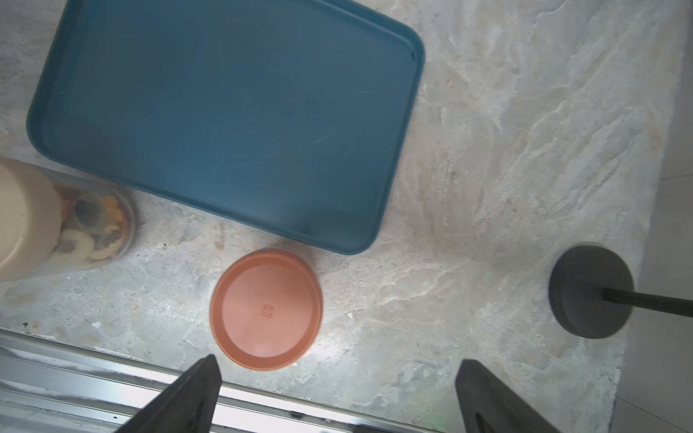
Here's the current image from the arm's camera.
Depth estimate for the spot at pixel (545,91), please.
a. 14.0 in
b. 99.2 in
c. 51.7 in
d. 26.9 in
a. 14.0 in
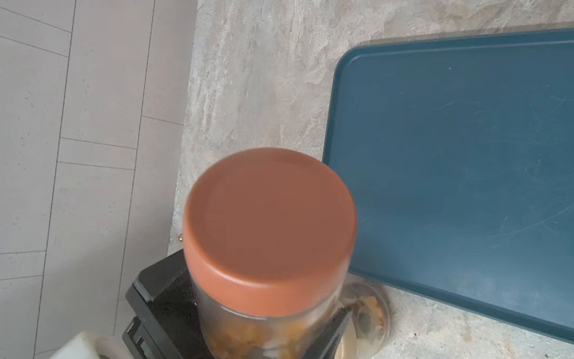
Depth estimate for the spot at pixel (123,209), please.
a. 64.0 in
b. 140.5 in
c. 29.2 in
c. 29.2 in
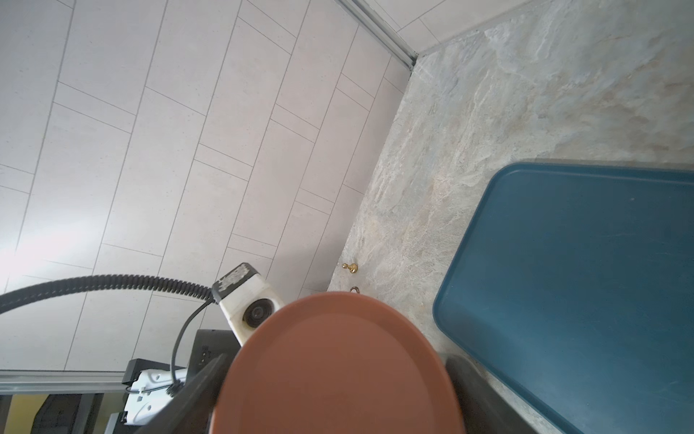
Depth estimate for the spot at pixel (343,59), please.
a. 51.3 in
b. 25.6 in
b. 25.6 in
